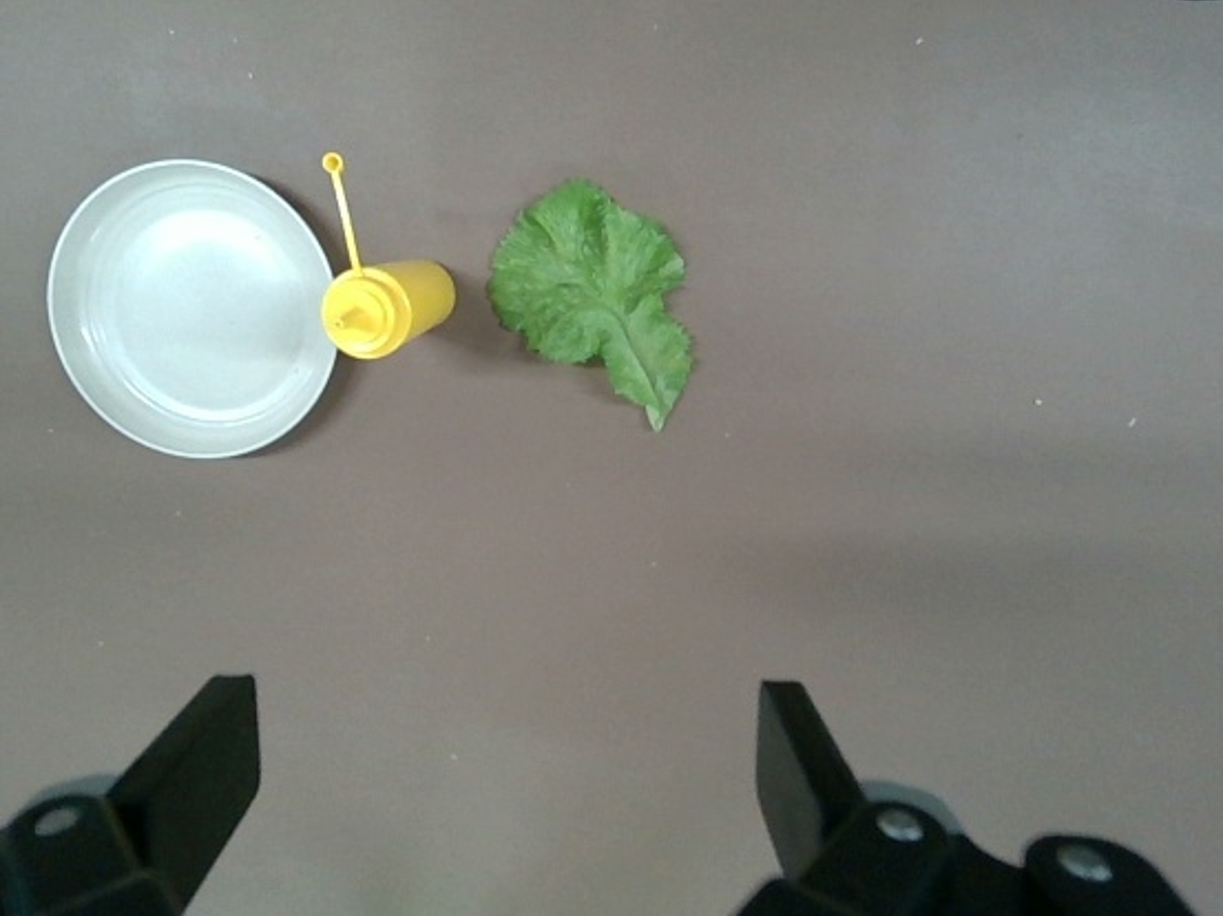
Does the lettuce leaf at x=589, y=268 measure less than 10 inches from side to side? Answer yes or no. Yes.
